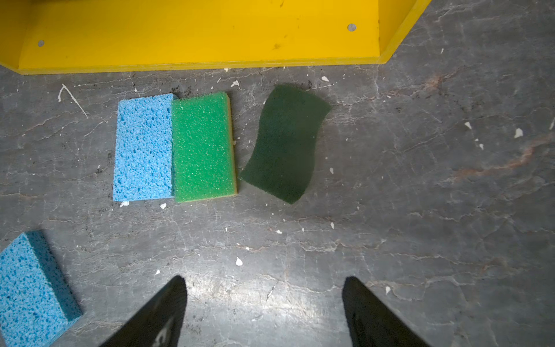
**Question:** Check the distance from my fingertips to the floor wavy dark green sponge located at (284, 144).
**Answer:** 0.14 metres

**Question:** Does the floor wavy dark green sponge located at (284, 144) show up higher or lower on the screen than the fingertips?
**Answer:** higher

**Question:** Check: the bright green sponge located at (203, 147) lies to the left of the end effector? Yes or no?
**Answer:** yes

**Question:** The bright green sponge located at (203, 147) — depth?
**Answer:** 0.22 metres

